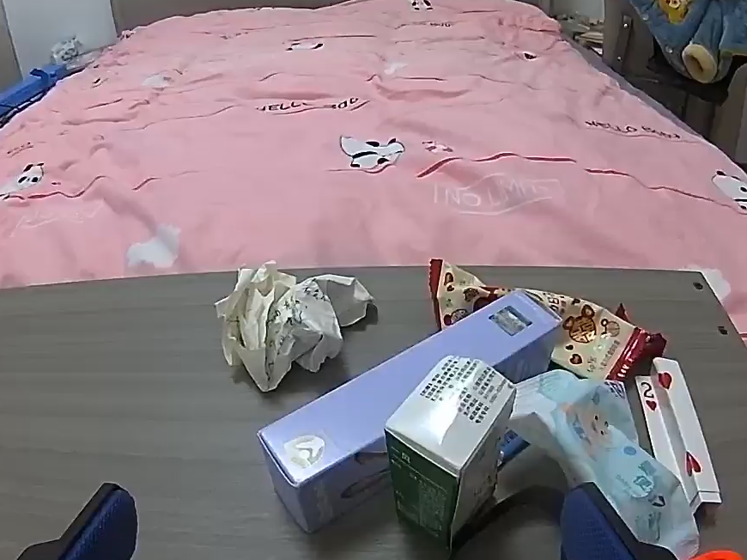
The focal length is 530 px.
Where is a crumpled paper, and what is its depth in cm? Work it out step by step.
Pixel: (291, 320)
Opposite edges: (237, 273), (334, 358)
Span in pixels = √((334 - 237)² + (358 - 273)²) = 129 px
True span ≈ 6.8 cm
Depth = focal length × true span / span in pixels = 530 × 6.8 / 129 = 27.9 cm
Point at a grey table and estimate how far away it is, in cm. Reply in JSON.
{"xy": [3, 423], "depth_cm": 27.1}
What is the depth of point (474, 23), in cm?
133.2
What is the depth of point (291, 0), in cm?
177.1
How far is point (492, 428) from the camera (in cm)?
15.9
